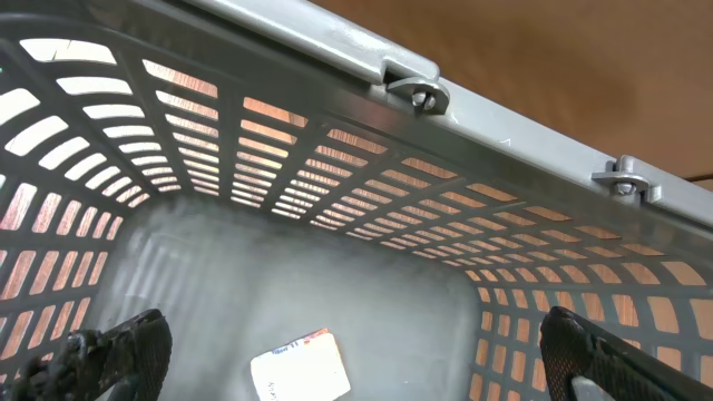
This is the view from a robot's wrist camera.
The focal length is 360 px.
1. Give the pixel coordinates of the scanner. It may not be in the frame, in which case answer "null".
null
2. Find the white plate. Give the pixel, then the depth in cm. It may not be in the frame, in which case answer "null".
null
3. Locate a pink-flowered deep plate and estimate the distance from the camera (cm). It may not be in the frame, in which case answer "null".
null
4. Find the grey basket. Give the pixel, then the depth in cm. It may not be in the frame, in which case answer "null".
(333,145), 16.4 centimeters
